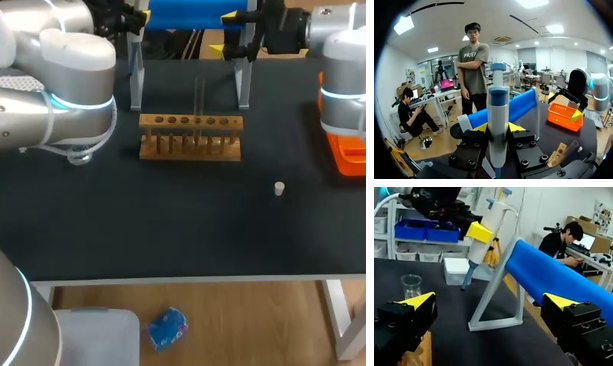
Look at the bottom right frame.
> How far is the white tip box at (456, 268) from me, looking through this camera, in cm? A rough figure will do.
58cm
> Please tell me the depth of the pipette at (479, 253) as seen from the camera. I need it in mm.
269mm
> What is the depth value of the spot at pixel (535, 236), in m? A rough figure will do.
2.54m
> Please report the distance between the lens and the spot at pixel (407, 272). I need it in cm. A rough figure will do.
58cm
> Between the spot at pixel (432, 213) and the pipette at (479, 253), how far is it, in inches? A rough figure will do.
4in
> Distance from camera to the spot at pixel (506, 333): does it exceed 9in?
Yes
